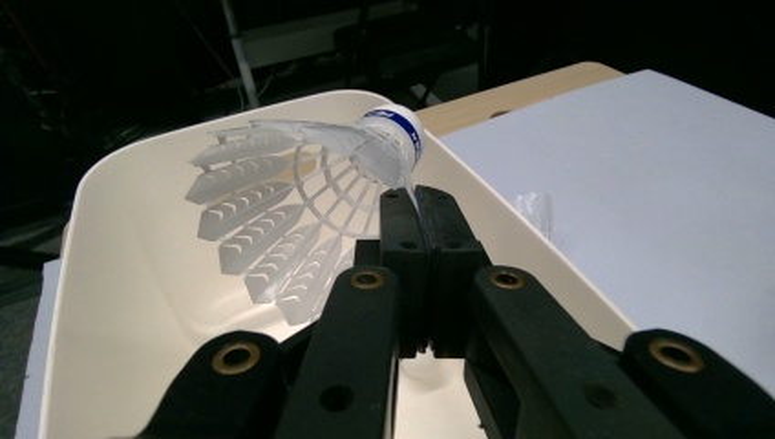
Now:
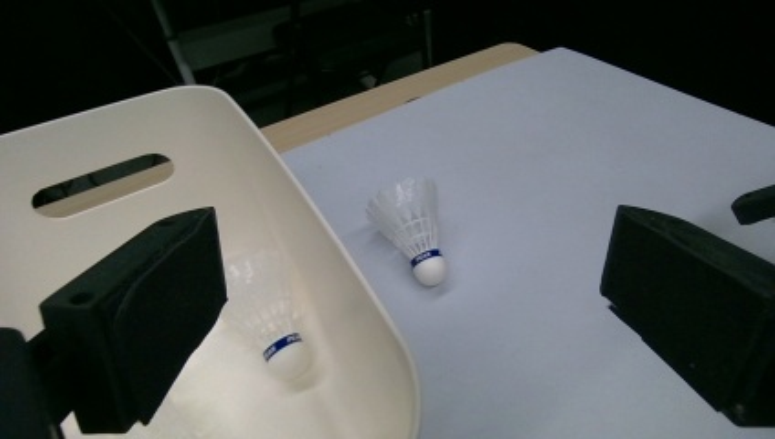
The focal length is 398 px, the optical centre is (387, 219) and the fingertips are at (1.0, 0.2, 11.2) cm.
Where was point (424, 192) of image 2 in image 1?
[544, 207]
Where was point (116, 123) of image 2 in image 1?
[291, 118]
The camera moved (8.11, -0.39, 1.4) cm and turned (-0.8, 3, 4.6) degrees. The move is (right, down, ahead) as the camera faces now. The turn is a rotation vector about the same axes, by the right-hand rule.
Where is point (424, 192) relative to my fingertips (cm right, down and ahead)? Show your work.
In image 1: (544, 207)
Lens distortion: small
Without the rotation = (544, 207) rotated by (0.8, -3, -4.6) degrees = (519, 190)
Disparity in x = 519 - 424 = 95 px
Pixels from centre = 519 - 387 = 132 px
Depth = (focal length * move right - pixels from centre * move ahead) / disparity = (398 * 8.11 - 132 * 1.4) / 95 = (3227.78 - 184.8) / 95 = 3042.98 / 95 = 32.0 cm
Right of the camera = (x - centre x) * depth / focal length = (424 - 387) * 32.0 / 398 = 3.0 cm
Down from the camera = (y - centre y) * depth / focal length = (192 - 219) * 32.0 / 398 = -2.2 cm
From the fingertips = (right, down, depth) - fingertips = (3.0, -2.2, 32.0) - (1.0, 0.2, 11.2) = (2.0, -2.4, 20.8) cm
Between the fingers? no
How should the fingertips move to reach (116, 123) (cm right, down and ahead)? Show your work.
In image 1: (291, 118)
Lens distortion: small
Without the rotation = (291, 118) rotated by (0.8, -3, -4.6) degrees = (260, 120)
Disparity in x = 260 - 116 = 144 px
Pixels from centre = 260 - 387 = -127 px
Depth = (focal length * move right - pixels from centre * move ahead) / disparity = (398 * 8.11 - (-127) * 1.4) / 144 = (3227.78 - (-177.8)) / 144 = 3405.58 / 144 = 23.6 cm
Right of the camera: about -16.2 cm
Down from the camera: about -5.8 cm
From the fingertips = (right, down, depth) - fingertips = (-16.2, -5.8, 23.6) - (1.0, 0.2, 11.2) = (-17.2, -6.0, 12.4) cm
Between the fingers? no
